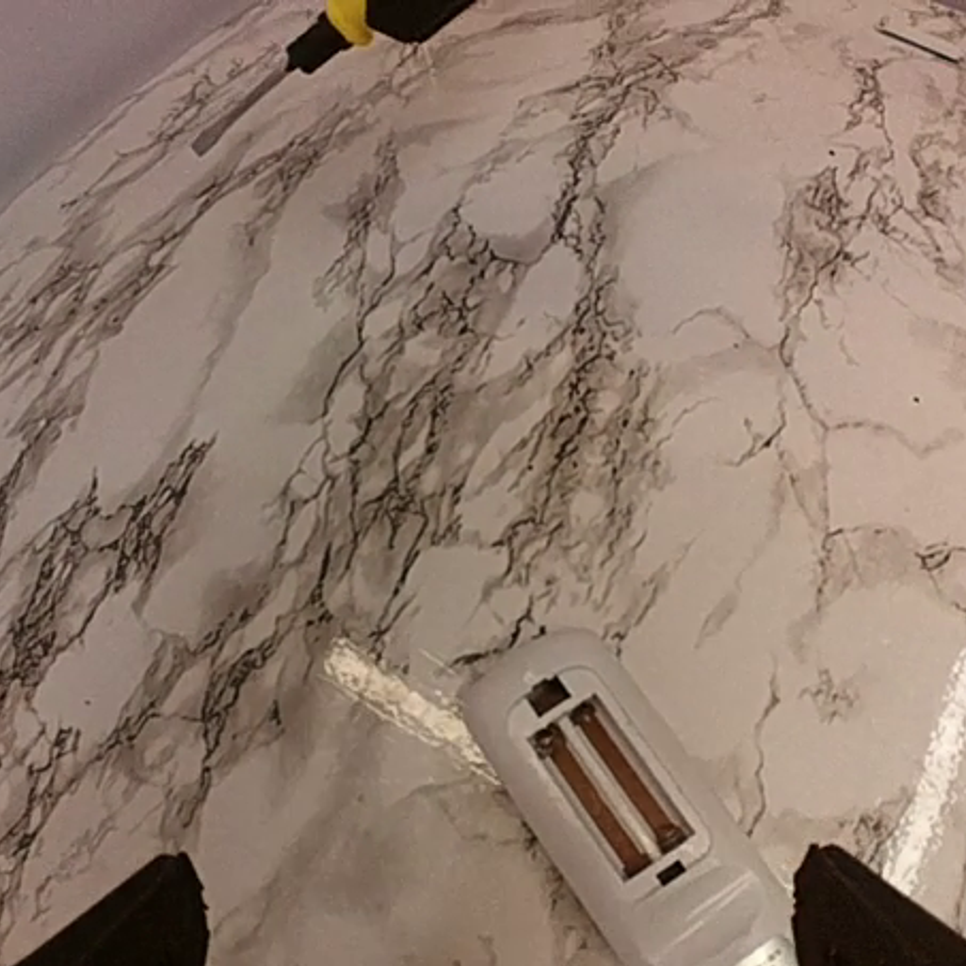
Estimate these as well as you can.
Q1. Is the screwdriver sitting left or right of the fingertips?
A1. Left

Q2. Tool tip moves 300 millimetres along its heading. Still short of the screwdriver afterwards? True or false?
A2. False

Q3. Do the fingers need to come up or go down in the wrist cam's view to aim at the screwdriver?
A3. Up

